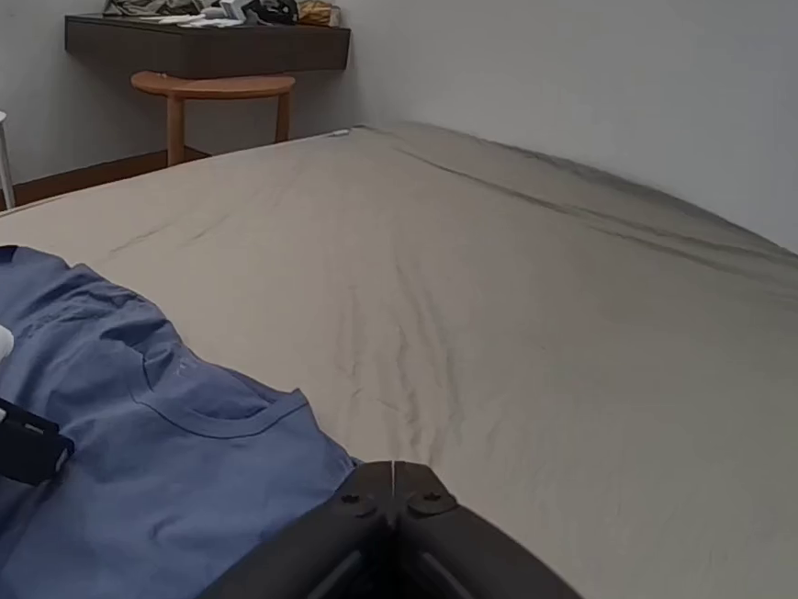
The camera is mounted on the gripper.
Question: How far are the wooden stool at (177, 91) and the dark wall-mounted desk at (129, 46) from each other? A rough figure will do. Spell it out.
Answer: eighteen inches

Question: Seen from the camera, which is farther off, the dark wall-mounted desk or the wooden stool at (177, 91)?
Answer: the dark wall-mounted desk

